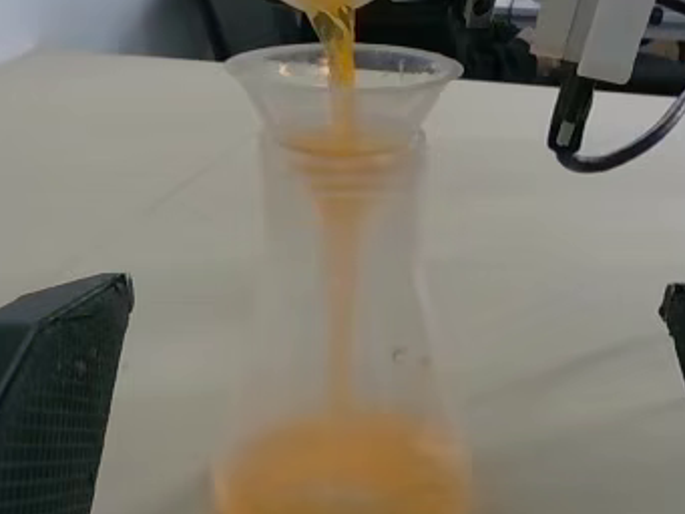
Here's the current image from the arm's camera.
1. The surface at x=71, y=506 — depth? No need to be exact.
78 mm
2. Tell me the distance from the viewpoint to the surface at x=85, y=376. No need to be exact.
84 mm
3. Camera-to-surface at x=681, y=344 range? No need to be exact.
99 mm
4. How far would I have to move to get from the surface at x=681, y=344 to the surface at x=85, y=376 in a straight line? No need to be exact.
72 mm
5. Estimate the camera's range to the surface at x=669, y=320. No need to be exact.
105 mm
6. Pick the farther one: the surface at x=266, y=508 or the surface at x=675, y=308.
the surface at x=266, y=508
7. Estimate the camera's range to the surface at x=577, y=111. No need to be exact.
237 mm
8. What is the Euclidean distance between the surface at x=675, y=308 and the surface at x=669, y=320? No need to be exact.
3 mm
